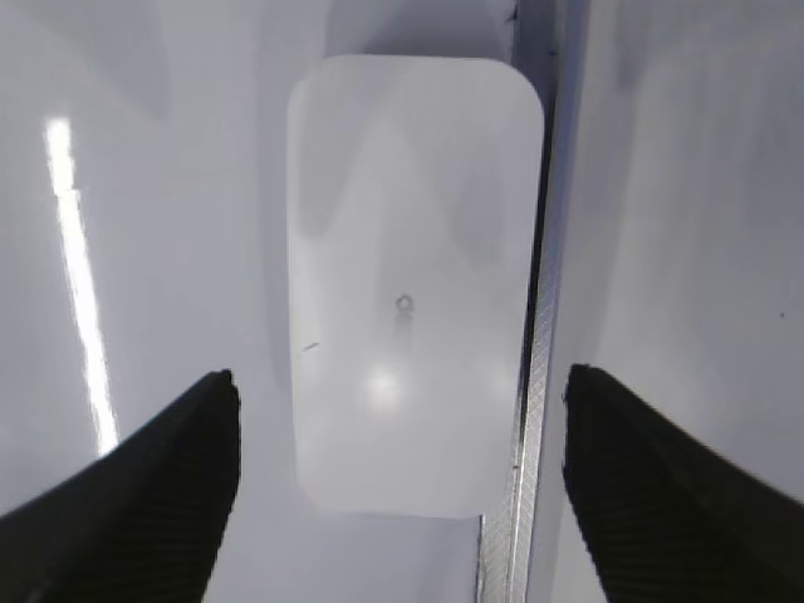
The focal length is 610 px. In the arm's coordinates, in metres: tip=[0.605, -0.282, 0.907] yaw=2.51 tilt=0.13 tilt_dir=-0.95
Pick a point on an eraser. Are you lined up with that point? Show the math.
Eraser: at (410, 282)
Going straight down, the gripper lands at: (417, 306)
Error right in the picture ≈ -0.002 m
Error up in the picture ≈ 0.007 m
Picture right, in the arm's axes = (cos(yaw), sin(yaw)) = (cos(2.51), sin(2.51)) = (-0.807, 0.590)
Picture up, in the arm's axes = (-sin(yaw), cos(yaw)) = (-0.590, -0.807)
Move = error right * picture right + error up * picture up = -0.002 * (-0.807, 0.590) + 0.007 * (-0.590, -0.807) = (-0.003, -0.007) m
Goal = tip + move = (0.605, -0.282) + (-0.003, -0.007) = (0.602, -0.289) m
Length of the move = sqrt((-0.003)^2 + (-0.007)^2) = 0.008 m
Lined up (within 0.02 m)? 0.008 < 0.02, so yes
